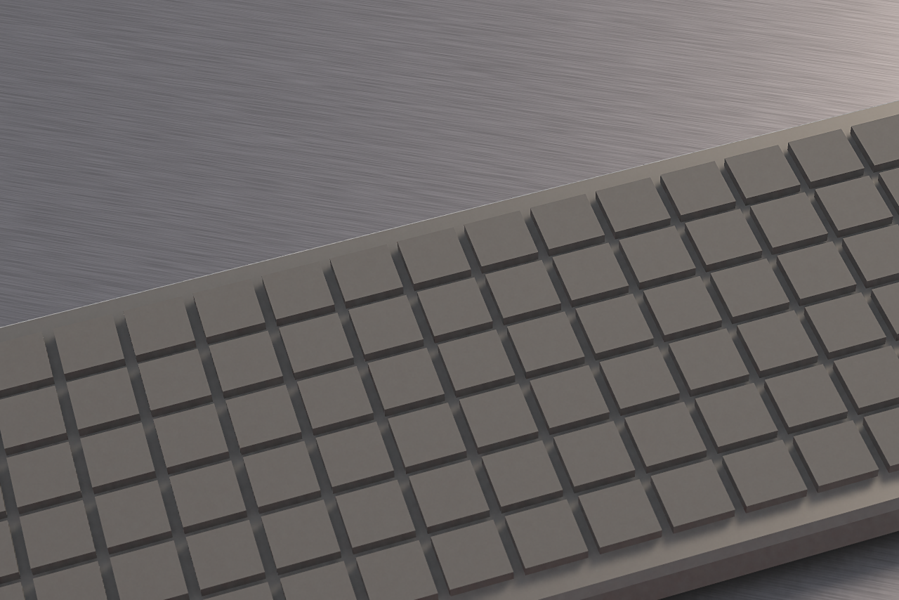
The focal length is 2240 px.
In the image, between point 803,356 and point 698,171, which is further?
point 698,171

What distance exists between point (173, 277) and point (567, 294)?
11.3cm

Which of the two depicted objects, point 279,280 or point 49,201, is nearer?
point 279,280

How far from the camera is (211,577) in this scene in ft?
1.774

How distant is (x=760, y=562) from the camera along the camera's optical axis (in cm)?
55.1

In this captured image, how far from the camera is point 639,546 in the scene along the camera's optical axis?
0.545 m

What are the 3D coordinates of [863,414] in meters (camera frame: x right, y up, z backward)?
(0.105, -0.029, -0.568)

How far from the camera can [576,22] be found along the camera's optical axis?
2.249 ft

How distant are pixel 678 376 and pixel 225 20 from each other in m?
0.202

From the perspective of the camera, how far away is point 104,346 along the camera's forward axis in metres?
0.588

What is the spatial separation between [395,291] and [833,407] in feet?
0.392

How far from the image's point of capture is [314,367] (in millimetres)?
581

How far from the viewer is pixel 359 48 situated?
26.84 inches

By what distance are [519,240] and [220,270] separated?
8.6 centimetres

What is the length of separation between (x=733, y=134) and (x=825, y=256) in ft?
0.222

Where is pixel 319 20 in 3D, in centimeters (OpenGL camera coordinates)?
(-4.0, 8.6, -69.1)

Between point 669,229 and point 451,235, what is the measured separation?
0.194ft

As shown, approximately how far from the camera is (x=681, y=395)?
1.884 ft

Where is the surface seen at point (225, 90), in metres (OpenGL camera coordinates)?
(-0.067, 0.063, -0.672)

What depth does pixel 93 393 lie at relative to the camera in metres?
0.578

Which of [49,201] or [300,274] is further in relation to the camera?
[49,201]
